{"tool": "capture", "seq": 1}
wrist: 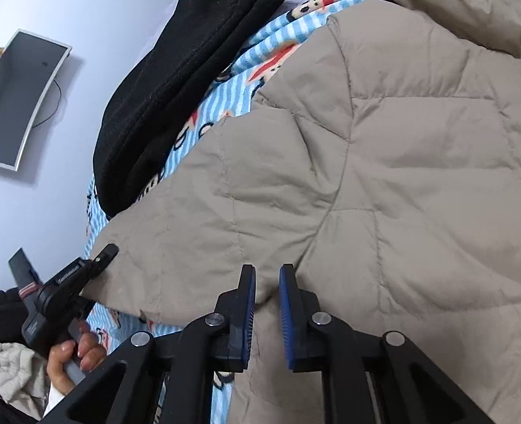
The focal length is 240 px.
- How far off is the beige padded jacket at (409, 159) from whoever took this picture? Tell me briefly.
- Estimated at 11.8 cm.
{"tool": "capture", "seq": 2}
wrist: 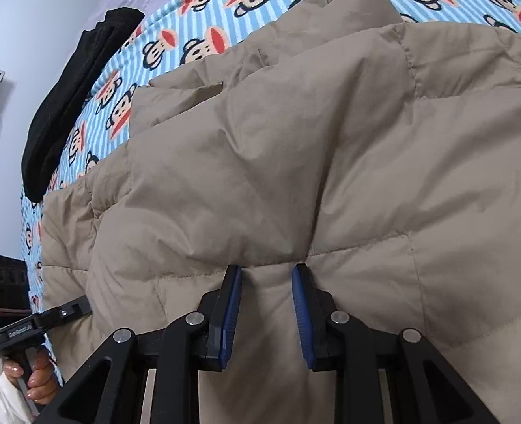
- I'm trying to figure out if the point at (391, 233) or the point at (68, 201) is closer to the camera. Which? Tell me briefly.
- I'd say the point at (391, 233).
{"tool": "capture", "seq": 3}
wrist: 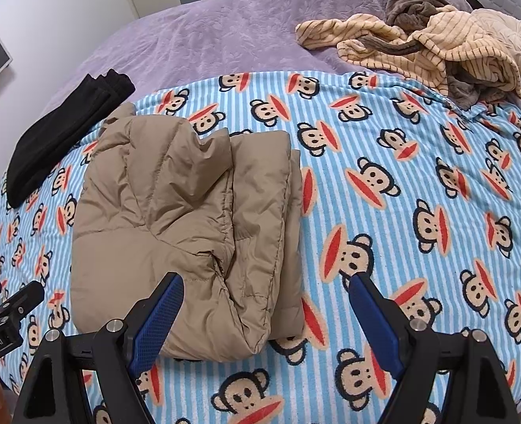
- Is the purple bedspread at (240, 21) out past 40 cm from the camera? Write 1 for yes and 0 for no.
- 1
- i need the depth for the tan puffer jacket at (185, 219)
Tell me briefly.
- Depth: 22.3 cm.
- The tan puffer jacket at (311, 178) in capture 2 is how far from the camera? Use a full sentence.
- The tan puffer jacket at (311, 178) in capture 2 sits about 10.6 cm away.
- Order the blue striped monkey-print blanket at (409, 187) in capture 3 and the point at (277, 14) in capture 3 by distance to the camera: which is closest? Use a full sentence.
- The closer one is the blue striped monkey-print blanket at (409, 187) in capture 3.
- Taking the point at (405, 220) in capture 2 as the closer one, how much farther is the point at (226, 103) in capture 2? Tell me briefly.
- My estimate is 3.6 cm.
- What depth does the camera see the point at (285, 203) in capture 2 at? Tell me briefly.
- Maybe 11.1 cm.
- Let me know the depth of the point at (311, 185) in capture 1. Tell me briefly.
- That's 13.9 cm.
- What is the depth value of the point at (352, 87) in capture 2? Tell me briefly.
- About 10.0 cm from the camera.
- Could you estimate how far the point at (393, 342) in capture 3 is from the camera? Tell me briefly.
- It's roughly 6.4 cm from the lens.
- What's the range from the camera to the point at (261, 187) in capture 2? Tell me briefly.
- Around 11.2 cm.
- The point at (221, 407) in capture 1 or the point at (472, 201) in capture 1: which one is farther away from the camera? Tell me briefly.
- I think the point at (221, 407) in capture 1.
